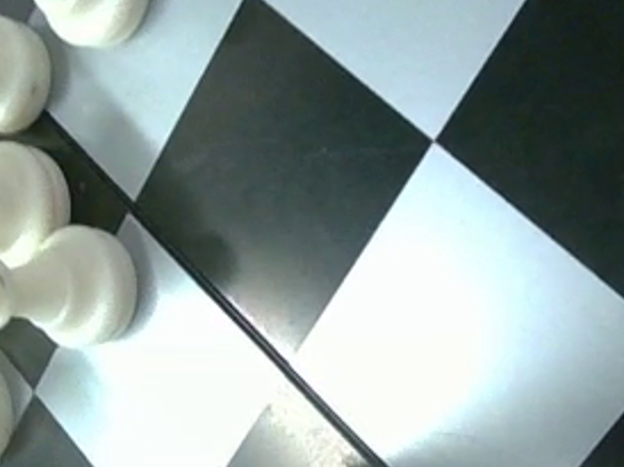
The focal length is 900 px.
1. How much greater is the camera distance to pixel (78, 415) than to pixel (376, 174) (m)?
0.027 m
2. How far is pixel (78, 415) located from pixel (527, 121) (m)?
0.075 m
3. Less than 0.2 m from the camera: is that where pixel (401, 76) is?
Yes
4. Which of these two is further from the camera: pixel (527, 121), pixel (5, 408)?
Pixel (5, 408)
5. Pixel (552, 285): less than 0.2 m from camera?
Yes
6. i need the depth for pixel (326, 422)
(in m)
0.104 m
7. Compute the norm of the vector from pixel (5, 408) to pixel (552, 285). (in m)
0.085 m
